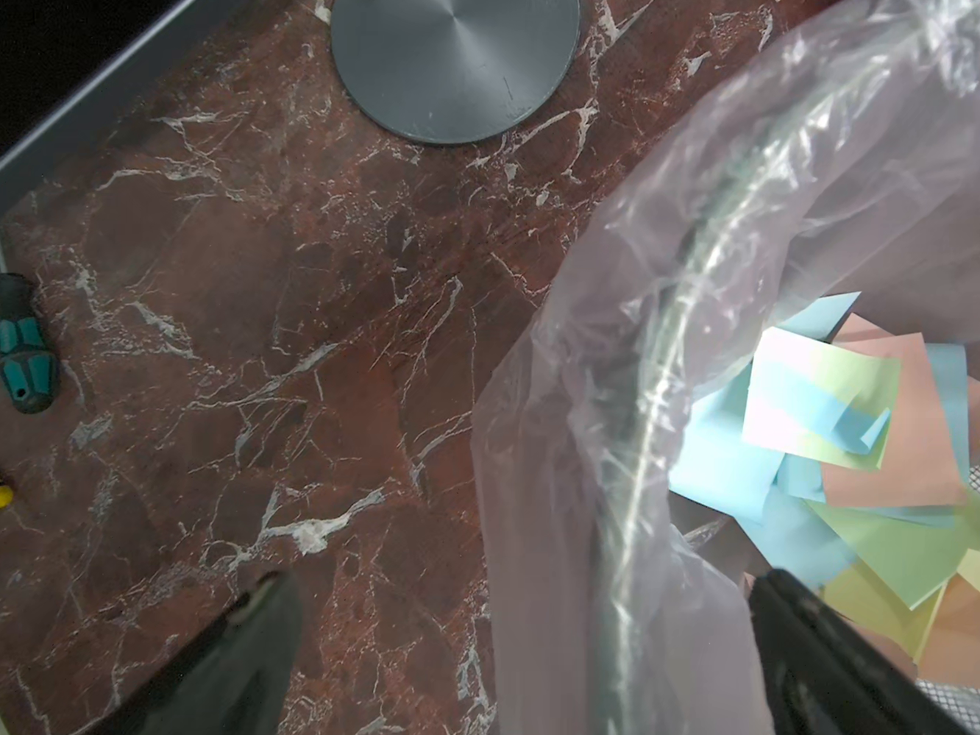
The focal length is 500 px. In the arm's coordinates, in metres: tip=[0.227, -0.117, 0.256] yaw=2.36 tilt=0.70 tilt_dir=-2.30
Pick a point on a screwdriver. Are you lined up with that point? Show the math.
Screwdriver: at (27, 365)
Where the gripper would land if lowered vertically: (539, 477)
Gap right in the picture ≈ -0.356 m
Gap up in the picture ≈ 0.072 m
Picture right, in the arm's axes = (cos(yaw), sin(yaw)) = (cos(2.36), sin(2.36)) = (-0.710, 0.704)
Picture up, in the arm's axes = (-sin(yaw), cos(yaw)) = (-0.704, -0.710)
Move = gap right × picture right + gap up × picture up = -0.356 × (-0.710, 0.704) + 0.072 × (-0.704, -0.710) = (0.202, -0.302) m
Target = tip + move = (0.227, -0.117) + (0.202, -0.302) = (0.429, -0.419) m
Distance to move = √(0.202² + (-0.302)²) = 0.363 m
Lined up (within 0.02 m)? 0.363 ≥ 0.02, so no
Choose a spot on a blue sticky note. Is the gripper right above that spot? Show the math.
Blue sticky note: at (792, 537)
Where the gripper would land if lowered vertically: (539, 477)
Gap right in the picture ≈ 0.124 m
Gap up in the picture ≈ -0.019 m
Picture right, in the arm's axes = (cos(yaw), sin(yaw)) = (cos(2.36), sin(2.36)) = (-0.710, 0.704)
Picture up, in the arm's axes = (-sin(yaw), cos(yaw)) = (-0.704, -0.710)
Move = gap right × picture right + gap up × picture up = 0.124 × (-0.710, 0.704) + (-0.019) × (-0.704, -0.710) = (-0.075, 0.101) m
Target = tip + move = (0.227, -0.117) + (-0.075, 0.101) = (0.152, -0.016) m
Distance to move = √((-0.075)² + 0.101²) = 0.126 m
Lined up (within 0.02 m)? 0.126 ≥ 0.02, so no
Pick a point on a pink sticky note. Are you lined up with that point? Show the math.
Pink sticky note: at (915, 479)
Where the gripper would land if lowered vertically: (539, 477)
Gap right in the picture ≈ 0.163 m
Gap up in the picture ≈ 0.009 m
Picture right, in the arm's axes = (cos(yaw), sin(yaw)) = (cos(2.36), sin(2.36)) = (-0.710, 0.704)
Picture up, in the arm's axes = (-sin(yaw), cos(yaw)) = (-0.704, -0.710)
Move = gap right × picture right + gap up × picture up = 0.163 × (-0.710, 0.704) + 0.009 × (-0.704, -0.710) = (-0.122, 0.108) m
Target = tip + move = (0.227, -0.117) + (-0.122, 0.108) = (0.105, -0.009) m
Distance to move = √((-0.122)² + 0.108²) = 0.163 m
Lined up (within 0.02 m)? 0.163 ≥ 0.02, so no
